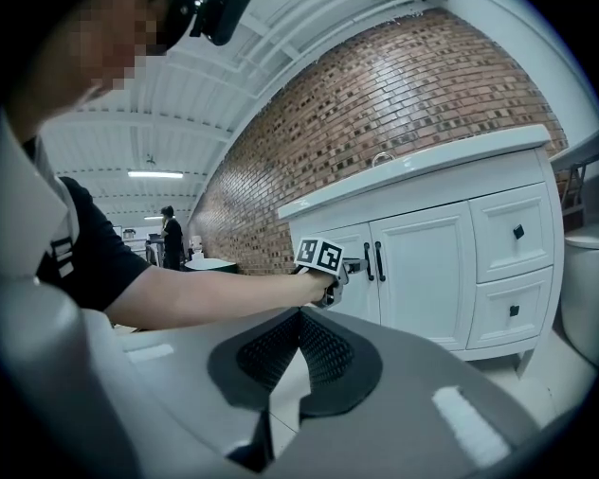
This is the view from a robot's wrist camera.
<question>What's the distance to the surface at (243, 202) from the camera position?</question>
<answer>1.78 m.</answer>
<question>What's the camera's distance to the surface at (190, 216)?</question>
<answer>3.97 m.</answer>
<question>Along the viewing direction, how far away is the surface at (350, 229)?</question>
<answer>0.47 m.</answer>
<question>Work out how far the surface at (184, 128) is from the camera's viewpoint.</question>
<answer>1.47 m.</answer>
<question>Camera-to-surface at (186, 176) range?</question>
<answer>2.60 m.</answer>
